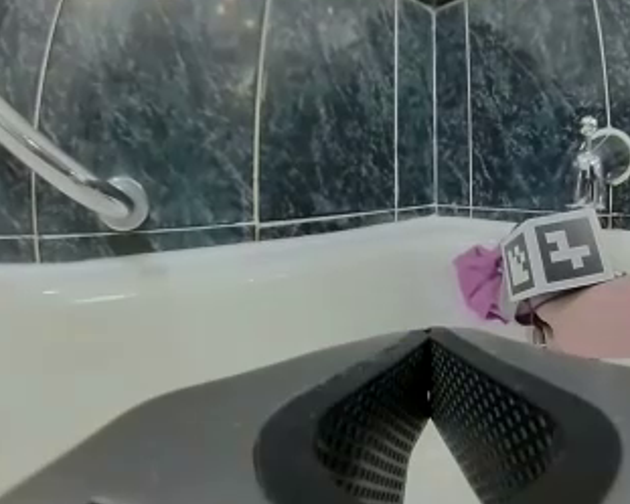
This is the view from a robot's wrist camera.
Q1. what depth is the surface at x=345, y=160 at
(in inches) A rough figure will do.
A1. 17 inches

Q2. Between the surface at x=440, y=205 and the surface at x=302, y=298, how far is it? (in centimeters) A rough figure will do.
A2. 33 centimeters

